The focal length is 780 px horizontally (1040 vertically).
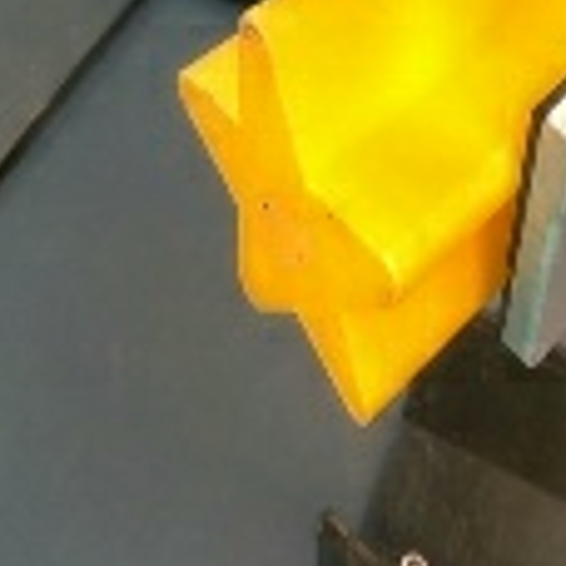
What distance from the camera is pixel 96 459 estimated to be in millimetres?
304

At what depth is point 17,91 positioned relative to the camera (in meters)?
0.381

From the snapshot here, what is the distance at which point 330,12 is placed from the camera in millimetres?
125

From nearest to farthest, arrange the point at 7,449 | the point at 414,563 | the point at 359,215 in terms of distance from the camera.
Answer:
the point at 359,215
the point at 414,563
the point at 7,449

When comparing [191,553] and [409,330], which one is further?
[191,553]

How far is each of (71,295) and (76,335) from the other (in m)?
0.016

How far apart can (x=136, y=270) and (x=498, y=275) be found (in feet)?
0.764

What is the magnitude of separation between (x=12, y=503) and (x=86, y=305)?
0.072m

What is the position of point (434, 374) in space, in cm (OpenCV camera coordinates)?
(5.8, 2.6, 29.2)

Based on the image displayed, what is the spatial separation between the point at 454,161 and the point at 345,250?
20 mm

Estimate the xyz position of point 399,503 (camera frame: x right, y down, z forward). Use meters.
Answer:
(0.043, 0.061, 0.281)

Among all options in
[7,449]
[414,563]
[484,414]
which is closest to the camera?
[414,563]

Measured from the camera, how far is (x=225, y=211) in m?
0.364

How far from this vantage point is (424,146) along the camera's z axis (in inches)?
4.83

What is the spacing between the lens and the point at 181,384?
12.55 inches

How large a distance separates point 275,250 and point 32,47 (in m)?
0.286

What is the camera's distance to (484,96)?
0.417 feet

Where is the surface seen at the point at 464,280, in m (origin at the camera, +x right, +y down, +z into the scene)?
(0.032, 0.000, 0.135)

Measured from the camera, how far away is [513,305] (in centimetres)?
13.0

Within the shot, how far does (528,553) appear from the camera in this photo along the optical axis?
268 mm

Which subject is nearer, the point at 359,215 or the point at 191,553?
the point at 359,215

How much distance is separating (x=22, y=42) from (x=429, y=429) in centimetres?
23.6

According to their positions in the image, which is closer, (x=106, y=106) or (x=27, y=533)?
(x=27, y=533)
